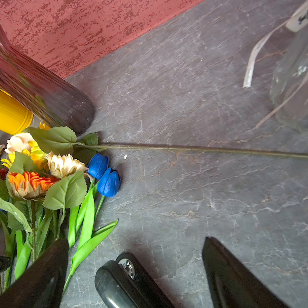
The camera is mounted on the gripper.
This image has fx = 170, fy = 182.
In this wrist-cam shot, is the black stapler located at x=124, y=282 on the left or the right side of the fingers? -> left
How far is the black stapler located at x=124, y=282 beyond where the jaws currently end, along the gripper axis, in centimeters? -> 4.5
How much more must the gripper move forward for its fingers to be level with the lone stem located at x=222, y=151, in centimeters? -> 14.9
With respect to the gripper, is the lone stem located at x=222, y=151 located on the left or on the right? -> right
